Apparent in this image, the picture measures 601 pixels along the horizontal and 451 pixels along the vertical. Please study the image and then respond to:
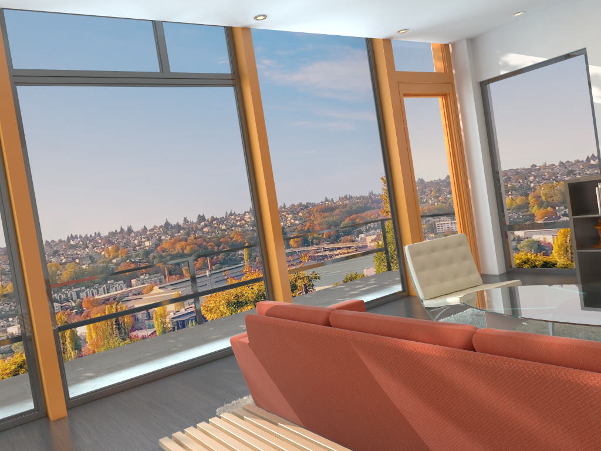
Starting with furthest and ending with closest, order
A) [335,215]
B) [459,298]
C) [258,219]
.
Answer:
1. [335,215]
2. [258,219]
3. [459,298]

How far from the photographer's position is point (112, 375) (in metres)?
4.42

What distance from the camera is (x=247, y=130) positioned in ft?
17.4

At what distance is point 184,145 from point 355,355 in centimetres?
335

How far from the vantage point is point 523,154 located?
663 centimetres

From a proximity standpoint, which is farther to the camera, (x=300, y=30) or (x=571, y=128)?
(x=571, y=128)

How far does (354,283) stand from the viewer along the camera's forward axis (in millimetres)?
6037

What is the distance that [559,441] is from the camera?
57.7 inches

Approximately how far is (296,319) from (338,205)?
139 inches

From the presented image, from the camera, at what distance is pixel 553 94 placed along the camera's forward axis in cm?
622

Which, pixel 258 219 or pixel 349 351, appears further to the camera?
pixel 258 219

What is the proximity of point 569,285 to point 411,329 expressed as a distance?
240 cm

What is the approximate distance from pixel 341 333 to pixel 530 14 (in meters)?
5.64

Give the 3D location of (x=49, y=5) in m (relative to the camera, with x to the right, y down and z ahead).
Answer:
(-1.94, -1.66, 4.01)

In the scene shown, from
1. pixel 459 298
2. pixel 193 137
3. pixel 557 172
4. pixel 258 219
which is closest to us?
pixel 459 298

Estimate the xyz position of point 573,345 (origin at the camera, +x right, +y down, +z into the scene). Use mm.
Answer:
(763, 349, 1458)

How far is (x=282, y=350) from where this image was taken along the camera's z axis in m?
2.59

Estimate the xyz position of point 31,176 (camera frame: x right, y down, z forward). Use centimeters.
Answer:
(-214, -35, 415)

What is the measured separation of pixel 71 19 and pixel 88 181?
1.38 meters

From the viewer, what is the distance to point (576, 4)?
5797mm

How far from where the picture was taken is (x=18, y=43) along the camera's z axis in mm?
4152

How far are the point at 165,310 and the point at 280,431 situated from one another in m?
2.66
